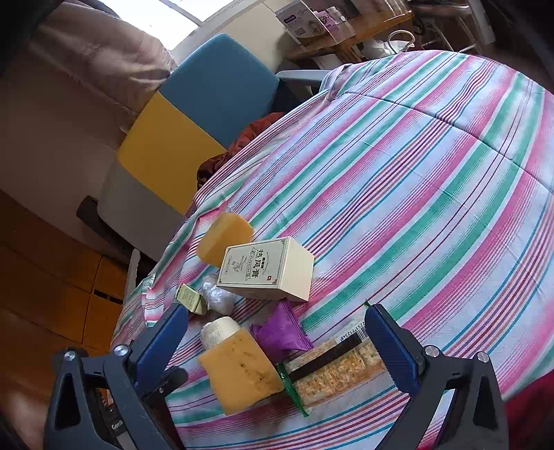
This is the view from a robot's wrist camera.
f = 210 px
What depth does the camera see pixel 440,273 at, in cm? roughly 13.4 cm
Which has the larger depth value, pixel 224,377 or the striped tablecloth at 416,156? the striped tablecloth at 416,156
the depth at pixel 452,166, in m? roughly 0.153 m
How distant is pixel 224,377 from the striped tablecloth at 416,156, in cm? roughly 29.8 cm
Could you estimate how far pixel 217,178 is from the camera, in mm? roughly 423 mm
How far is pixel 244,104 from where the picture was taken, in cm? roughly 71.5 cm
